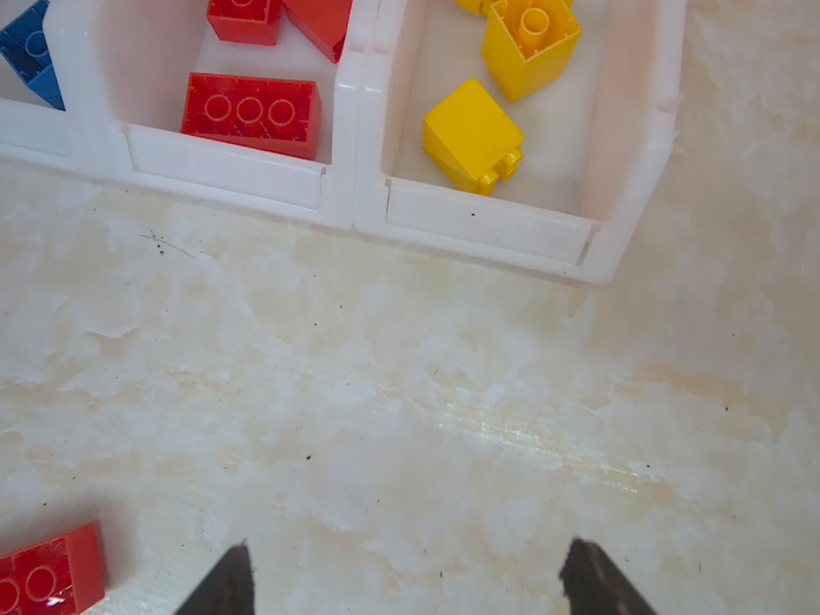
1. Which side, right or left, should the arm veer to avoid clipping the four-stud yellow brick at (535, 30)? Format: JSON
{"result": "left"}
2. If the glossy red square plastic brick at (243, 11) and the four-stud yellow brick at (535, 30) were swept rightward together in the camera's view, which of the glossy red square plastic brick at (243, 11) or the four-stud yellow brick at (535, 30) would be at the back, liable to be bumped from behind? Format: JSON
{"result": "the glossy red square plastic brick"}
